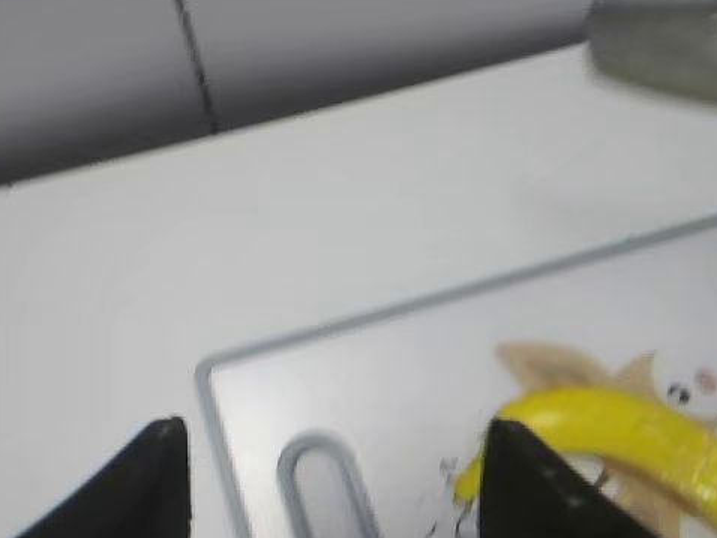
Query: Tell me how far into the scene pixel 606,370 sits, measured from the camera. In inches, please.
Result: Around 15.3 in.
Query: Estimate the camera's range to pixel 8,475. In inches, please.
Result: About 14.6 in from the camera.
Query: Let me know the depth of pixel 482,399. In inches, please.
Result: 15.0 in, roughly.
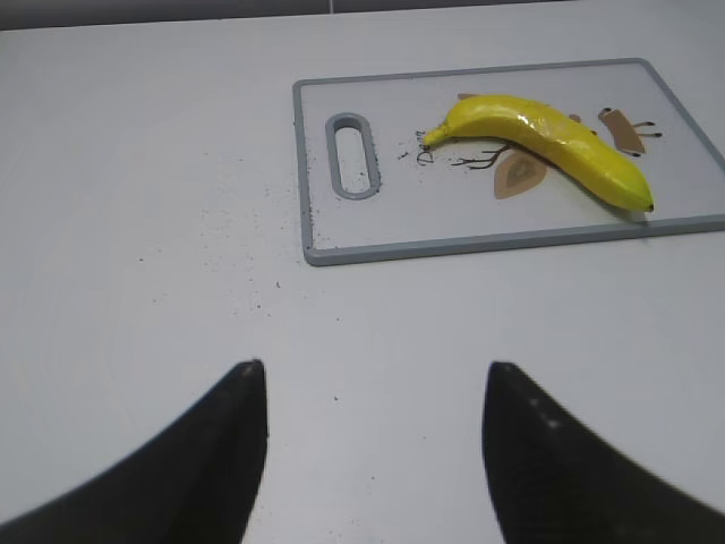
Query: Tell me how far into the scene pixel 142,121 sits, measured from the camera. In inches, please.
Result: Around 20.7 in.
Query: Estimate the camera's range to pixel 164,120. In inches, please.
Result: About 20.7 in from the camera.
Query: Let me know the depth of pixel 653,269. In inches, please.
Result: 15.9 in, roughly.
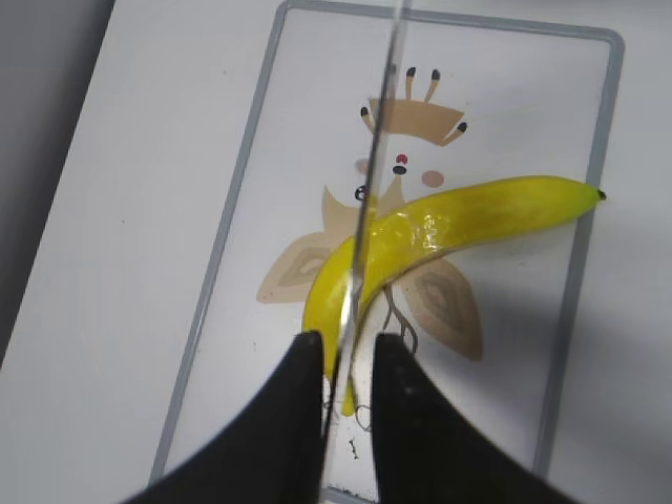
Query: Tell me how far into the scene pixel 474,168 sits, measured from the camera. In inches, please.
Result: Around 11.8 in.
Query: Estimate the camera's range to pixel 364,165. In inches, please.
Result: About 12.4 in from the camera.
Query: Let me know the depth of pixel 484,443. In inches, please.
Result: 3.0 in, roughly.
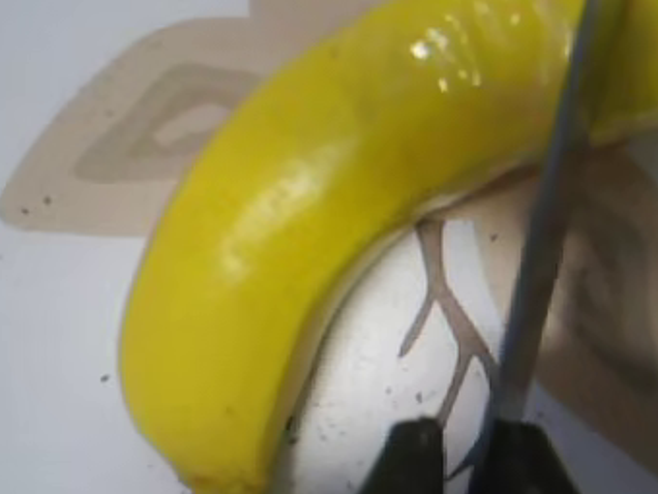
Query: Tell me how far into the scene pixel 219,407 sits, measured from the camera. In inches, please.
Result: Around 5.5 in.
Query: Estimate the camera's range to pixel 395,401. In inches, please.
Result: About 6.4 in from the camera.
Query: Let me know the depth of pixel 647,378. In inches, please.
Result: 6.0 in, roughly.
